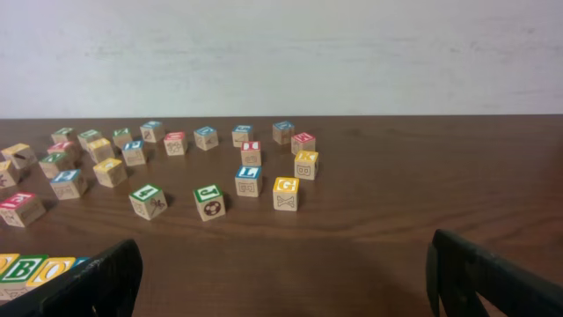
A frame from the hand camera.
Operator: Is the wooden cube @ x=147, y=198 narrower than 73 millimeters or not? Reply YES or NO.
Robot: YES
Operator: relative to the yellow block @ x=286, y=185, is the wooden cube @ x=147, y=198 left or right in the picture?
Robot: left
